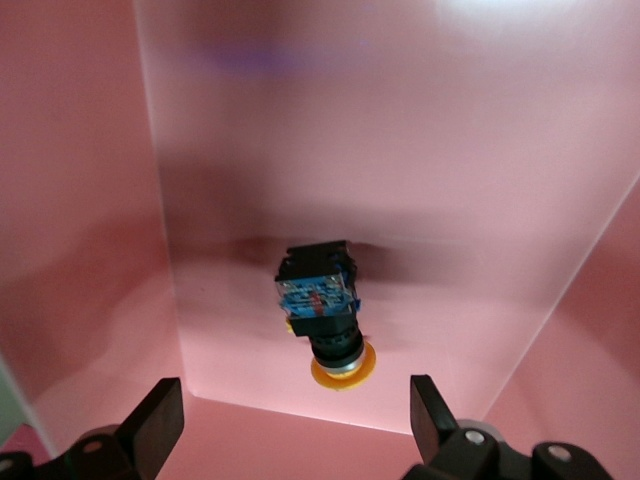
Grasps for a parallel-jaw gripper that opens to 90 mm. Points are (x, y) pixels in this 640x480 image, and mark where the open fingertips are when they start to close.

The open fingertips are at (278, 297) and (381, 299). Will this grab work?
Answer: Yes

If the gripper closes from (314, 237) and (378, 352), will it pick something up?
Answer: Yes

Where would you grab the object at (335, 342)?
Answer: [[264, 304], [401, 292]]

